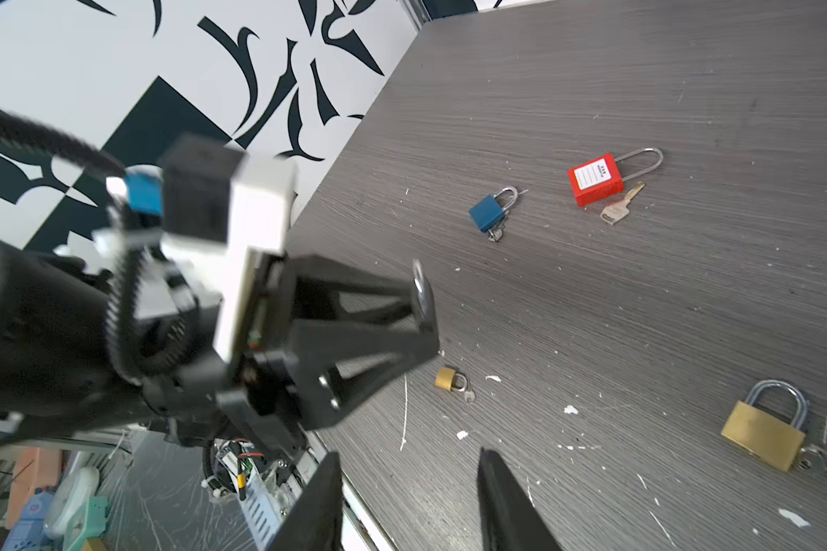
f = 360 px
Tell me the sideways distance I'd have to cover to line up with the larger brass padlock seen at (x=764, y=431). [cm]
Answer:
Measured sideways from the fingers, the position of the larger brass padlock seen at (x=764, y=431) is 24 centimeters to the right.
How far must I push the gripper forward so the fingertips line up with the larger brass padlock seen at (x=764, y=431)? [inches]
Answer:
Only counting the approach direction, the larger brass padlock seen at (x=764, y=431) is forward of the fingertip plane by 4 inches.
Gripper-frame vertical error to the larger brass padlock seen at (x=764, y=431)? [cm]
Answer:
The up/down offset of the larger brass padlock seen at (x=764, y=431) from the tool axis, in the gripper's own frame, is 11 centimeters down.
